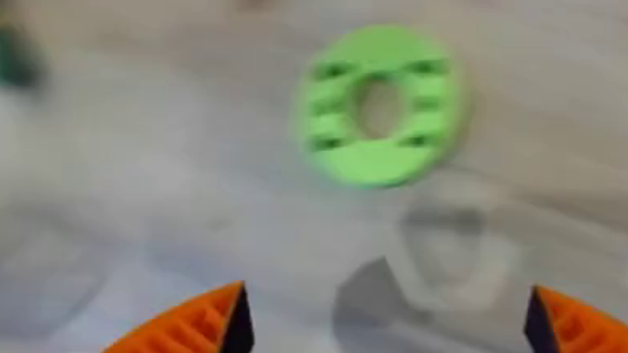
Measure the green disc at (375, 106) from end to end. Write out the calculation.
Physical span: about 9.2 cm
Endpoints: (298, 106), (462, 106)
Span in pixels = 462 - 298 = 164 px
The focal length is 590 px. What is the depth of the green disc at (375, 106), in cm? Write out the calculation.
Distance = focal length * physical span / span in pixels = 590 * 9.2 / 164 = 33.1 cm
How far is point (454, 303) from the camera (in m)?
0.352
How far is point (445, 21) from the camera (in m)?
0.341
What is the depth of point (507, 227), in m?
0.344
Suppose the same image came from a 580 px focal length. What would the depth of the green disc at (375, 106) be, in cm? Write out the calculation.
Distance = focal length * physical span / span in pixels = 580 * 9.2 / 164 = 32.5 cm
